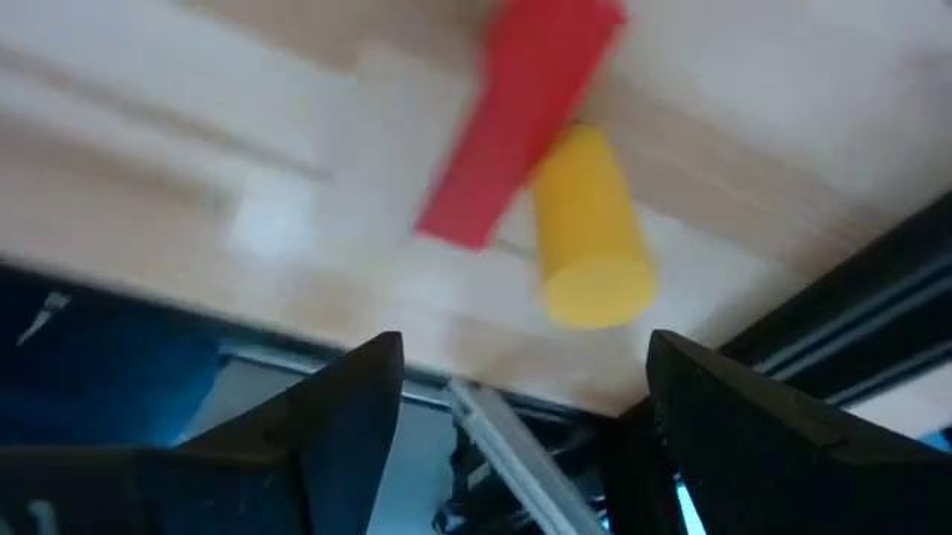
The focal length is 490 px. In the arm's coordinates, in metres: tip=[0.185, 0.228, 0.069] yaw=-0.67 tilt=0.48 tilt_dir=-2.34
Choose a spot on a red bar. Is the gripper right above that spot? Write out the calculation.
Red bar: at (521, 112)
Where the gripper would land: (527, 187)
Error right in the picture: about -0.003 m
Error up in the picture: about 0.020 m
Picture right, in the arm's axes = (cos(yaw), sin(yaw)) = (cos(-0.67), sin(-0.67)) = (0.784, -0.621)
Picture up, in the arm's axes = (-sin(yaw), cos(yaw)) = (0.621, 0.784)
Move = error right * picture right + error up * picture up = -0.003 * (0.784, -0.621) + 0.020 * (0.621, 0.784) = (0.010, 0.018) m
Target = tip + move = (0.185, 0.228) + (0.010, 0.018) = (0.195, 0.246) m
Length of the move = sqrt(0.010^2 + 0.018^2) = 0.021 m
Lined up (within 0.02 m)? 0.021 >= 0.02, so no
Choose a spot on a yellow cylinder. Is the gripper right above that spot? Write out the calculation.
Yellow cylinder: at (595, 245)
Where the gripper would land: (527, 187)
Error right in the picture: about 0.017 m
Error up in the picture: about 0.004 m
Picture right, in the arm's axes = (cos(yaw), sin(yaw)) = (cos(-0.67), sin(-0.67)) = (0.784, -0.621)
Picture up, in the arm's axes = (-sin(yaw), cos(yaw)) = (0.621, 0.784)
Move = error right * picture right + error up * picture up = 0.017 * (0.784, -0.621) + 0.004 * (0.621, 0.784) = (0.016, -0.007) m
Target = tip + move = (0.185, 0.228) + (0.016, -0.007) = (0.201, 0.221) m
Length of the move = sqrt(0.016^2 + (-0.007)^2) = 0.017 m
Lined up (within 0.02 m)? 0.017 < 0.02, so yes
